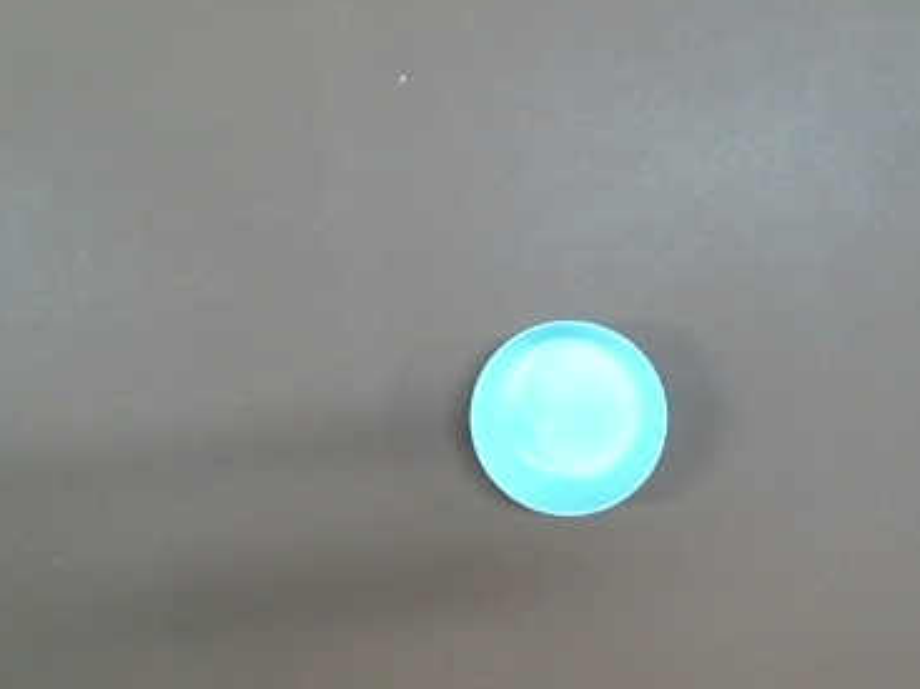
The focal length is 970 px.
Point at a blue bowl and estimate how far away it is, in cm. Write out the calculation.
Position in the image: (570, 417)
Edges: (467, 419), (668, 419)
Size in the image = 668 − 467 = 201 px
Physical size ≈ 12.5 cm
Distance from the camera = focal length × physical size / size in the image = 970 × 12.5 / 201 = 60.3 cm
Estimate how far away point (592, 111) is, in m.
0.596
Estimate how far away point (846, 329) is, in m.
0.615
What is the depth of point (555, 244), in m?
0.612
